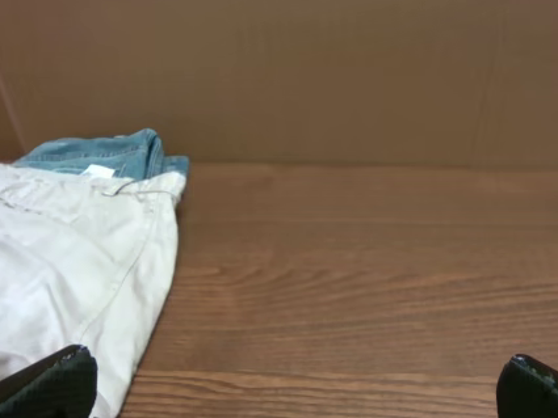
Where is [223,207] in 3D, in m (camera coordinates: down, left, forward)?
(-0.001, 0.064, 0.509)

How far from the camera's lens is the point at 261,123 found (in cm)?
60.1

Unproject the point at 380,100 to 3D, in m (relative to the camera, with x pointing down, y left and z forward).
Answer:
(-0.146, -0.136, 0.568)

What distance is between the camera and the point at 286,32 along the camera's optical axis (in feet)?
1.770

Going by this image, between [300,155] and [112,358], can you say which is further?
[300,155]

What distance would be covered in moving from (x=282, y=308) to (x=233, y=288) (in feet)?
0.169

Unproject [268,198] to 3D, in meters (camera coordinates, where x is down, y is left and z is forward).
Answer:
(-0.013, 0.012, 0.527)

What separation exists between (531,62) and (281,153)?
1.135 ft

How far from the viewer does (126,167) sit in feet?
1.690

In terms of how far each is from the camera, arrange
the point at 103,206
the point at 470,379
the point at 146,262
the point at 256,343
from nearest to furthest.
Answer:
the point at 470,379, the point at 256,343, the point at 146,262, the point at 103,206

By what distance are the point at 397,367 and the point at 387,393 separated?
0.95 inches

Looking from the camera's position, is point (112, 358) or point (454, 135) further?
point (454, 135)

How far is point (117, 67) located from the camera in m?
0.585

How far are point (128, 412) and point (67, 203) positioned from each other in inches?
9.18

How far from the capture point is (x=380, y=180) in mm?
570

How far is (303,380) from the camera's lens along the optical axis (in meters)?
0.291

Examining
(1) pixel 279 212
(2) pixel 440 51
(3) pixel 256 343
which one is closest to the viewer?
(3) pixel 256 343

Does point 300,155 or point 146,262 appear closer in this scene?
point 146,262

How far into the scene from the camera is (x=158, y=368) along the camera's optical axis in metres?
0.304

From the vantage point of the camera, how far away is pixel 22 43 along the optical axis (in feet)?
1.917

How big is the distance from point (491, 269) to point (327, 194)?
0.700 ft

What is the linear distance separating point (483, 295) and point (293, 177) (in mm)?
294

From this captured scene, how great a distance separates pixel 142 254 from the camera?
38.4 cm
